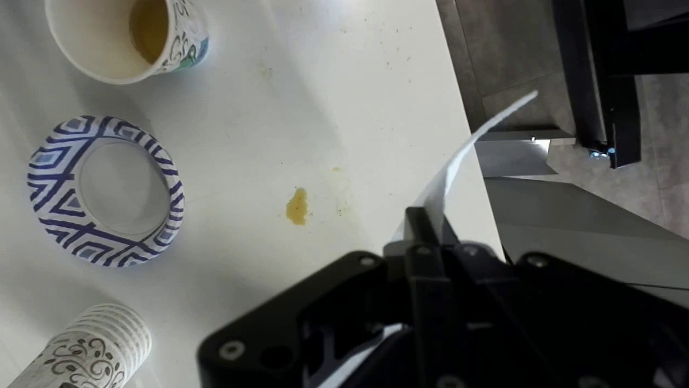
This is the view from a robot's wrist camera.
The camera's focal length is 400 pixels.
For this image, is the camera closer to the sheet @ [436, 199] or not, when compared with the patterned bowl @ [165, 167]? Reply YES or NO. YES.
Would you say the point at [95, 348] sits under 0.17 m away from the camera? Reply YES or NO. NO.
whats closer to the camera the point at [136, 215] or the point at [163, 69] The point at [163, 69] is in front.
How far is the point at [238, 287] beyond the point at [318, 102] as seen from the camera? by 0.061 m
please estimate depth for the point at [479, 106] Roughly 1.220 m.
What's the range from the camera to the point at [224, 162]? Its depth is about 0.413 m.
